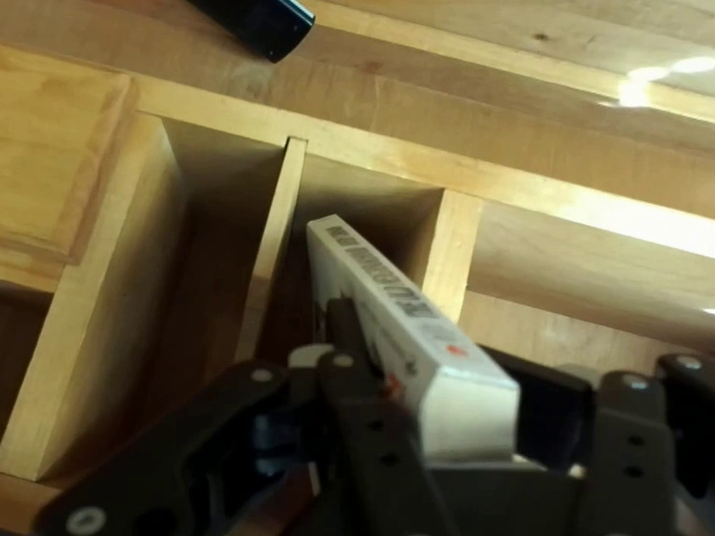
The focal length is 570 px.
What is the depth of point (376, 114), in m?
0.416
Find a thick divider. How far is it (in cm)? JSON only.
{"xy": [453, 252], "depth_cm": 24.2}
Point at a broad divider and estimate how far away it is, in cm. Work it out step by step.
Location: (89, 329)
Endpoints: (43, 478), (170, 144)
Size in the image = √((170 − 43)² + (478 − 144)²) = 357 px
True size ≈ 15.8 cm
Distance = focal length × true size ÷ size in the image = 570 × 15.8 ÷ 357 = 25.2 cm
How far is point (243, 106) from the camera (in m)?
0.254
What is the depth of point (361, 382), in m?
0.116
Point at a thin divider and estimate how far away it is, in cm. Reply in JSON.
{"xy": [275, 237], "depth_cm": 24.1}
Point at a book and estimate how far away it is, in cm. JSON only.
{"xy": [403, 298], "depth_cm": 14.8}
